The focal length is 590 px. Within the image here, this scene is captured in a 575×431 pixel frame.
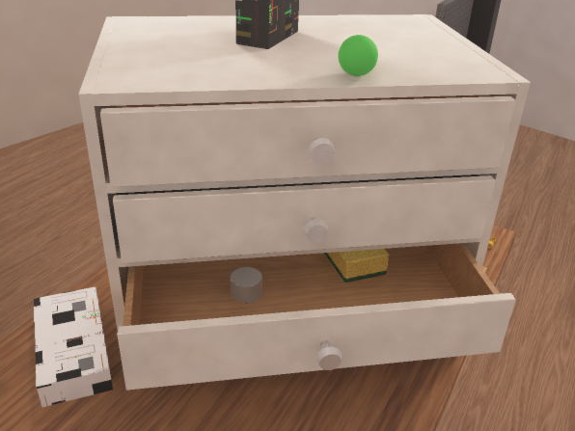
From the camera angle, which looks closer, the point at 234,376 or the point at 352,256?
the point at 234,376

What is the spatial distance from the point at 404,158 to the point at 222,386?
0.390 metres

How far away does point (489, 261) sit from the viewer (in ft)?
3.471

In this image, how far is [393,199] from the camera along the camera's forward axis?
685mm

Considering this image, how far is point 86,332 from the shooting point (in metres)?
0.820

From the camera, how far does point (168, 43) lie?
725 mm

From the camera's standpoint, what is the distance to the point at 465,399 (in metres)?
1.799

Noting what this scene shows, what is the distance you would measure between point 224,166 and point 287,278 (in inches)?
9.54

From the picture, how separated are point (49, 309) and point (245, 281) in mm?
308

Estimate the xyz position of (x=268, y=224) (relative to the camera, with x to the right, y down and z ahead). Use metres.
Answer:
(-0.021, 0.010, 0.676)

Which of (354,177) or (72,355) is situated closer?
(354,177)

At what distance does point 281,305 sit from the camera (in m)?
0.767

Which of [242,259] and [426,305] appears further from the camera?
[242,259]

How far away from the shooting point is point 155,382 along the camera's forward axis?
643mm

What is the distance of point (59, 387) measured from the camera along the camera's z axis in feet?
2.460

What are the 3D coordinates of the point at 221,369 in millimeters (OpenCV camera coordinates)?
(-72, 169, 649)

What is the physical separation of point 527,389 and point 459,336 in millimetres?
1344
